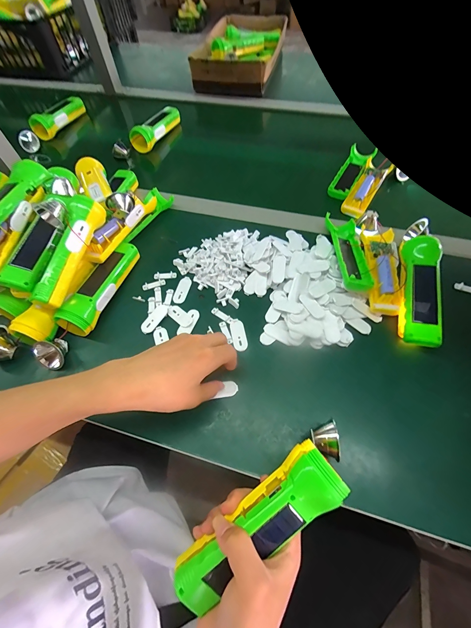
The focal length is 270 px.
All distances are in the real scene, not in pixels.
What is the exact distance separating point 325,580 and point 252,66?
1132 millimetres

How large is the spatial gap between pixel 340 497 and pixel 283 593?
82 millimetres

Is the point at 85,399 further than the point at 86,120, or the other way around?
the point at 86,120

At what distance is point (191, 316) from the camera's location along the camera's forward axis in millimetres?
407

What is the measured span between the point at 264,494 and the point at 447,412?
0.26 meters

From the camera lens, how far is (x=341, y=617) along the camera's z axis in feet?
1.26

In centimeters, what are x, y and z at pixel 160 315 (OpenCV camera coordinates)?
(-11.3, 0.2, 41.0)

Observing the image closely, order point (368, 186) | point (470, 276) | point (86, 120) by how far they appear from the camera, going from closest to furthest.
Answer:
point (470, 276)
point (368, 186)
point (86, 120)

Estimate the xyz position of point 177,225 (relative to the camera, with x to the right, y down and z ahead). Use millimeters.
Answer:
(-112, -170, 523)

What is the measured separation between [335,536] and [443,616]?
2.330ft

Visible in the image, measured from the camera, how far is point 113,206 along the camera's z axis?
42.8cm

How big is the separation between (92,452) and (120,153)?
25.65 inches

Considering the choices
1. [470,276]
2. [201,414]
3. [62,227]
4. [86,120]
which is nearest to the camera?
[201,414]

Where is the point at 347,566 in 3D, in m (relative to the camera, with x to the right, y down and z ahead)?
(0.168, 0.381, 0.407)

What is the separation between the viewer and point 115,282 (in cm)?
42.7

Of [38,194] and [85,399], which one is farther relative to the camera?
[38,194]

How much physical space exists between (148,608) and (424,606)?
0.91 m

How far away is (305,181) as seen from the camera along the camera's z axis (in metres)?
0.76

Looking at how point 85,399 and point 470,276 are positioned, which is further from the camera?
point 470,276

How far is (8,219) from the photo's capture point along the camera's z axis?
1.208 ft

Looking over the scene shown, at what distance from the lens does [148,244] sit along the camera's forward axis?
1.656ft

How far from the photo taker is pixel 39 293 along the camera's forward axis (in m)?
0.34

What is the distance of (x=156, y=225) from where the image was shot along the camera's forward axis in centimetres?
52.2
